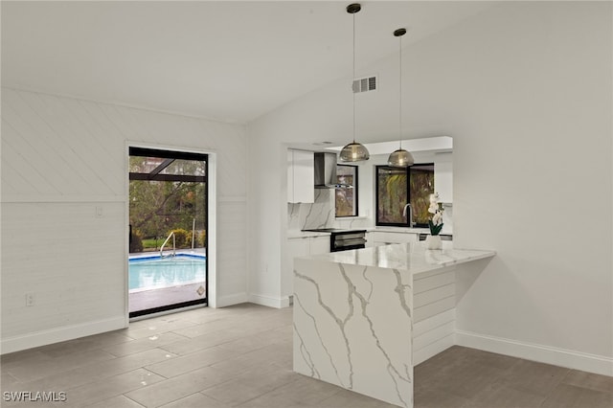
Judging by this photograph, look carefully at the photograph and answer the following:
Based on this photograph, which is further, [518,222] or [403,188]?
[403,188]

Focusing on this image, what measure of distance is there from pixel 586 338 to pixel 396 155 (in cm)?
227

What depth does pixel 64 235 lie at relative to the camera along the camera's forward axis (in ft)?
15.3

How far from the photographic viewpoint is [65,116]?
4695 millimetres

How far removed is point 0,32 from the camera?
3512 mm

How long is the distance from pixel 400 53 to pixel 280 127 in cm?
191

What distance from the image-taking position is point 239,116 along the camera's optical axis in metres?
6.18

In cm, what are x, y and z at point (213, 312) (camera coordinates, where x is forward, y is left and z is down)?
(589, 120, 140)

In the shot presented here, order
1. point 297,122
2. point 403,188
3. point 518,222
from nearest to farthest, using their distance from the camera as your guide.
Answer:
1. point 518,222
2. point 297,122
3. point 403,188

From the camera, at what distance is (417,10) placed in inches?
163

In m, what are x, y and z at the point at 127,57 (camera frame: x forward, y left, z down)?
(4.21, 1.65, -1.35)

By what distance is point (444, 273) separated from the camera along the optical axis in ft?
14.5

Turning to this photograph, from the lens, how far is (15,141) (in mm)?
4355

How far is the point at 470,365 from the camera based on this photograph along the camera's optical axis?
400 centimetres

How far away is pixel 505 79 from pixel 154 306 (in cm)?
471

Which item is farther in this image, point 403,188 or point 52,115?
point 403,188

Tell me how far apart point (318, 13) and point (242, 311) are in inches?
147

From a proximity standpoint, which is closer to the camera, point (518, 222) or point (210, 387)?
point (210, 387)

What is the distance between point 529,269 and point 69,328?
456cm

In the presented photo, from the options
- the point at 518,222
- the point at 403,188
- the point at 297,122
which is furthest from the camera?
the point at 403,188

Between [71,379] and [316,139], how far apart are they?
12.0 ft

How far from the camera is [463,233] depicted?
15.0 ft

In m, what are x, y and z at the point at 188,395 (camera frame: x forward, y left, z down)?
(3.37, 0.87, 1.41)
